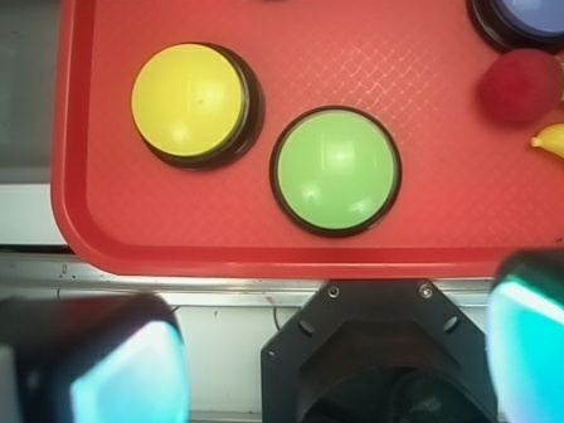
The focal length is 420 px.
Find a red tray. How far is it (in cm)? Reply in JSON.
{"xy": [98, 13], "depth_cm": 28.9}
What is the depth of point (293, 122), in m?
0.272
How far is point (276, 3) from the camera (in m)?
0.292
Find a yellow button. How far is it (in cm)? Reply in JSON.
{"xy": [190, 101], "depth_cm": 24.9}
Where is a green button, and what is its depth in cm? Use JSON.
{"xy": [336, 169], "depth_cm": 25.2}
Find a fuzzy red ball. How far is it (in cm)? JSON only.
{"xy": [521, 84], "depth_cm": 25.5}
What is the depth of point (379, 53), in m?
0.291
